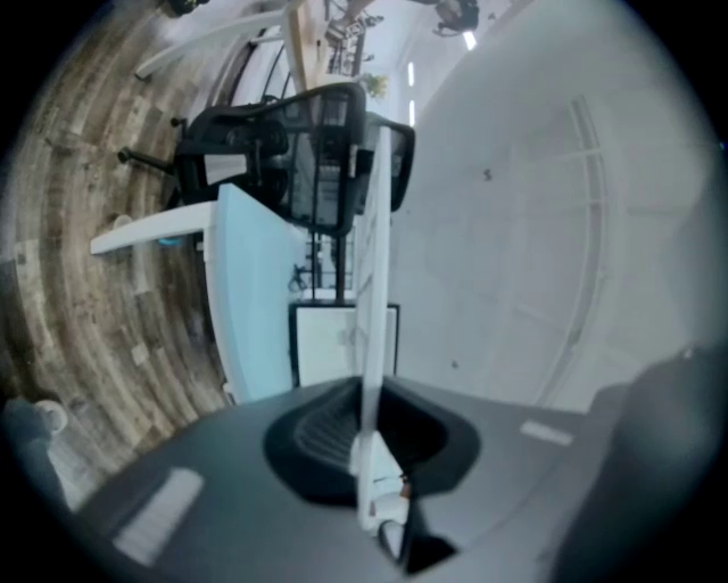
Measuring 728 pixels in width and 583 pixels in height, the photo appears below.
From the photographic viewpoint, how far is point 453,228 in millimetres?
3093

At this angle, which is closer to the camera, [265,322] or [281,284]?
[265,322]

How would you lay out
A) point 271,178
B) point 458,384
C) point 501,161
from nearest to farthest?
point 271,178
point 501,161
point 458,384

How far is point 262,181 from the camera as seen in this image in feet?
1.626

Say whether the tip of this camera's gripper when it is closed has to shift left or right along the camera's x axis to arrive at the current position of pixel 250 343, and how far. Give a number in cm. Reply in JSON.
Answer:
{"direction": "left", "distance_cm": 27.5}

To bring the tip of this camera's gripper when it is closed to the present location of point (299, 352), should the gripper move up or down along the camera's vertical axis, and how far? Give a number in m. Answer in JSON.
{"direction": "down", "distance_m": 0.201}

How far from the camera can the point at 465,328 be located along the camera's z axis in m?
3.111

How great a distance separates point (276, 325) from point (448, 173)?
3419 millimetres

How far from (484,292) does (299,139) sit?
3314 millimetres

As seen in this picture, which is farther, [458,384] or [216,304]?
[458,384]

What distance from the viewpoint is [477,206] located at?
2405 millimetres

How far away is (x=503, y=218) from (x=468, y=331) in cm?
215.3

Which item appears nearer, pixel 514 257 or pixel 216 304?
pixel 216 304

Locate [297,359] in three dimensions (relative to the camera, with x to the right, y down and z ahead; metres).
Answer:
(-0.283, 0.284, 0.659)

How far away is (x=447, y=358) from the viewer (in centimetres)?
347.6

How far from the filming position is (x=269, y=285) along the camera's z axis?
46.8 cm

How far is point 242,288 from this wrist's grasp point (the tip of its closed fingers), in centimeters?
34.4

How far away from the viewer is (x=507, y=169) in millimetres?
1630

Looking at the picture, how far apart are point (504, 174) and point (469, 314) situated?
2480mm

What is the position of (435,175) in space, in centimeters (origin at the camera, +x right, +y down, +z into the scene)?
(130.7, -217.0, 273.8)

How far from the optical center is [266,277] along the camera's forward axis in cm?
45.0

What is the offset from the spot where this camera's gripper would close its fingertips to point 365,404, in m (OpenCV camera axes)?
(-0.008, 0.009, -0.025)

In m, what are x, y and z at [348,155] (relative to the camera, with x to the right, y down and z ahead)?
(-0.047, -0.379, 0.403)

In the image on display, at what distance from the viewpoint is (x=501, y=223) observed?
7.159 feet

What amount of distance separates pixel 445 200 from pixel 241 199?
140.58 inches

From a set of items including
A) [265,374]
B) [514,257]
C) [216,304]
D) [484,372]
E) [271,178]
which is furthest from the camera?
[484,372]

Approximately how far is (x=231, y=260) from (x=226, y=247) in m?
0.028
